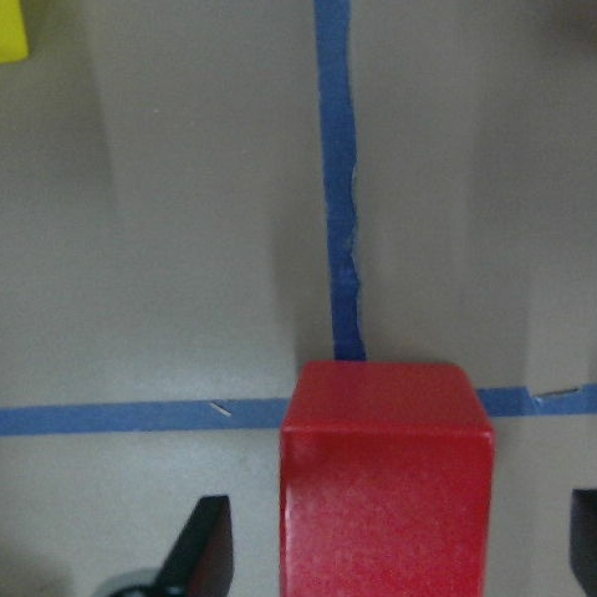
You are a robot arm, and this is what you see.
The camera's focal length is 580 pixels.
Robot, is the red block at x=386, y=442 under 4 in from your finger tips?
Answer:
Yes
